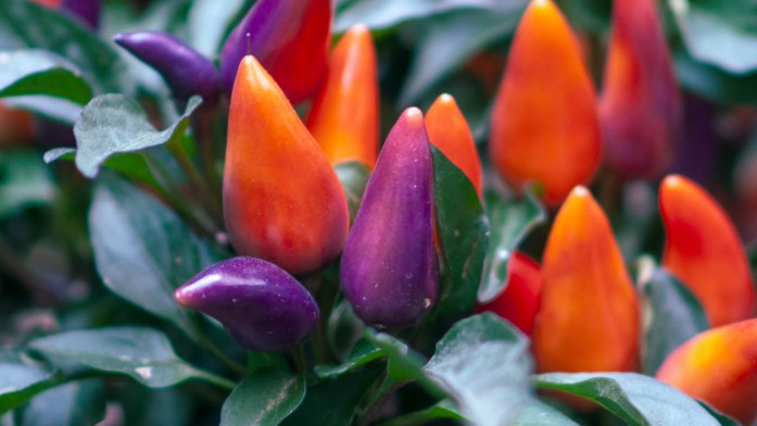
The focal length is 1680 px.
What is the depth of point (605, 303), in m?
0.210
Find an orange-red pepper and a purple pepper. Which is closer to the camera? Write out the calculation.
Orange-red pepper: at (546, 108), depth ≈ 22.4 cm
Purple pepper: at (393, 233), depth ≈ 19.4 cm
Depths: 19.4 < 22.4
Closer to the camera: purple pepper
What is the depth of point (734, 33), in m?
0.237
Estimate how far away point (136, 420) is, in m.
0.234
